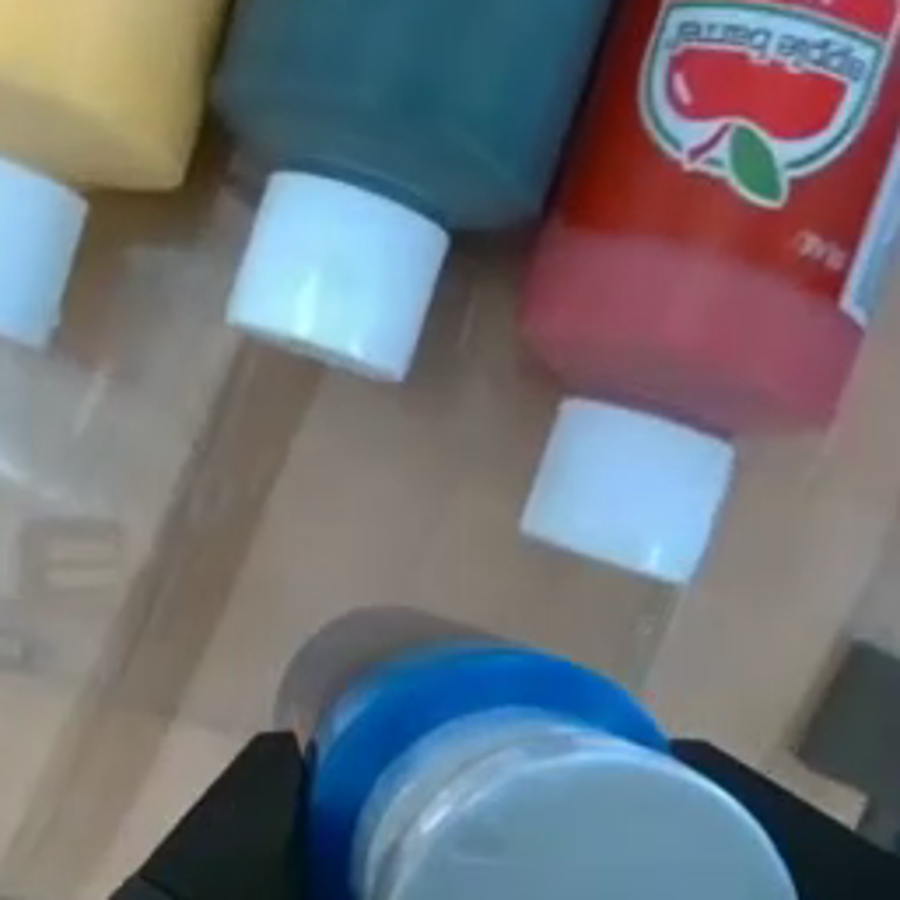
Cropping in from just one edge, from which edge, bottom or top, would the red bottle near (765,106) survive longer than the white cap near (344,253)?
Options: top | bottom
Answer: bottom
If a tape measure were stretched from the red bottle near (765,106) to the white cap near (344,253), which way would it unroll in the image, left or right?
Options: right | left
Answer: left
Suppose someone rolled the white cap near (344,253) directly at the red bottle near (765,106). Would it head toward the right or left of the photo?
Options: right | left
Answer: right
